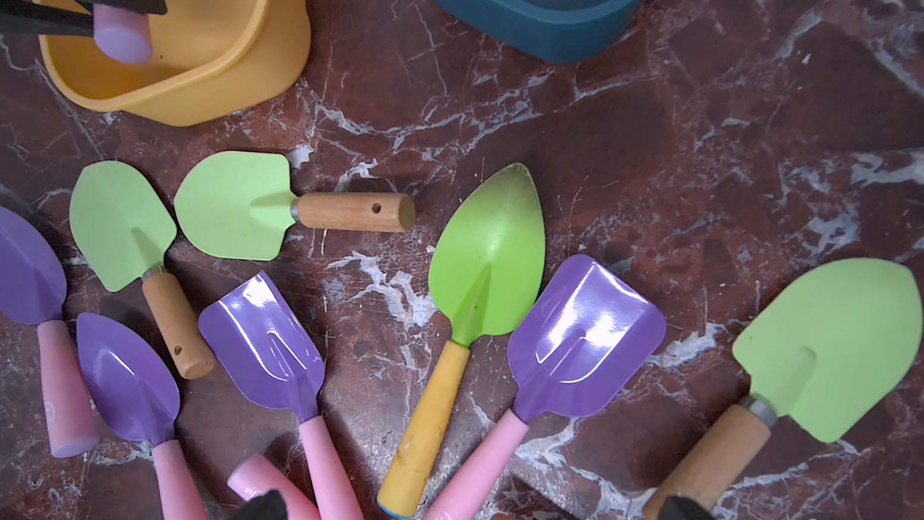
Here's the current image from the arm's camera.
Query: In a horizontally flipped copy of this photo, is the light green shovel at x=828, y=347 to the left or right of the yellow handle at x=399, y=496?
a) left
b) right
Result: a
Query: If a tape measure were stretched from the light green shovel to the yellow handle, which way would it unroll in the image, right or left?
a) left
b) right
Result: a
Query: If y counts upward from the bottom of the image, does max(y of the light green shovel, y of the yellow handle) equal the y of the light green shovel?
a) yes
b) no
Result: a
